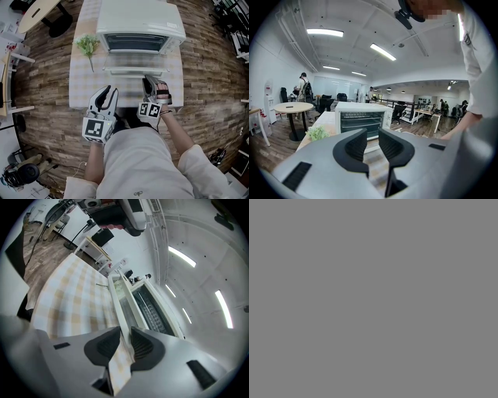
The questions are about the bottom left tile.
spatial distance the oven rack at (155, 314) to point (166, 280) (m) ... 5.863
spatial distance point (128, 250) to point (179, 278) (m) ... 3.738
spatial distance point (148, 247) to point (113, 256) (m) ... 1.923
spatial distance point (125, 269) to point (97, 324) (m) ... 3.536
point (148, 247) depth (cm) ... 245.5
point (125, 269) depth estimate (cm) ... 324.6
